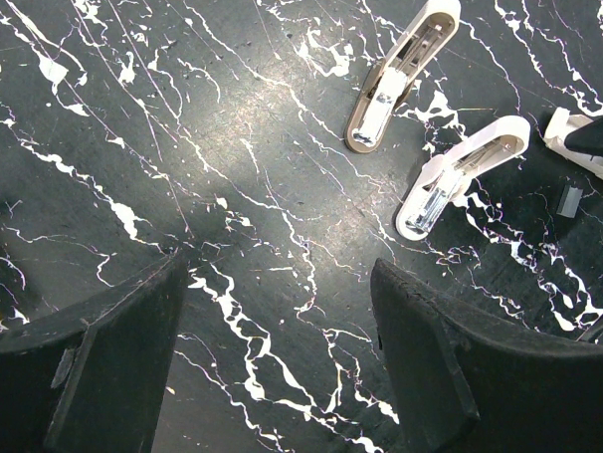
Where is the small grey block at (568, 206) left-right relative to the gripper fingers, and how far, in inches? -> Probably 9.6 in right.
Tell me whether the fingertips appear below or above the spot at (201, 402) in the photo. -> In the photo, the fingertips are above the spot at (201, 402).
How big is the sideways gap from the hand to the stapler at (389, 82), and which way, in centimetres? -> 7.7 cm right, more or less.
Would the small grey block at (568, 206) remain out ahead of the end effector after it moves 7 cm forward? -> Yep.
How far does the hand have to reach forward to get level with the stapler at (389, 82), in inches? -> Approximately 6.6 in.
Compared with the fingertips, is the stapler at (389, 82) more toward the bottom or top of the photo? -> The stapler at (389, 82) is closer to the top edge than the fingertips.
